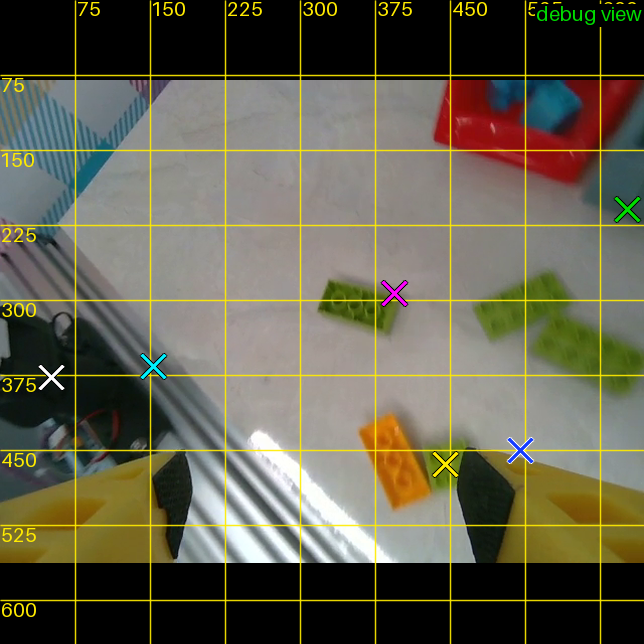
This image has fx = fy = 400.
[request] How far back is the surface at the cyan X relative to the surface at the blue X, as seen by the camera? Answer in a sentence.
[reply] Relative to the camera, the surface at the cyan X is deeper than the surface at the blue X by 14.0 cm.
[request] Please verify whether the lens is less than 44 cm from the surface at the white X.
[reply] yes
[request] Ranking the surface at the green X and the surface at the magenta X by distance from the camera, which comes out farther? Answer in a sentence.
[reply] Ranking the surface at the green X and the surface at the magenta X by depth, the farther comes out as the surface at the magenta X.
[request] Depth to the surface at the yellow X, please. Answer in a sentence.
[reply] The picture puts the surface at the yellow X at a depth of 28.4 cm.
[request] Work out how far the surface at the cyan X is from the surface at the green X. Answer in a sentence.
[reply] The distance of the surface at the cyan X from the surface at the green X is about 43.8 cm.
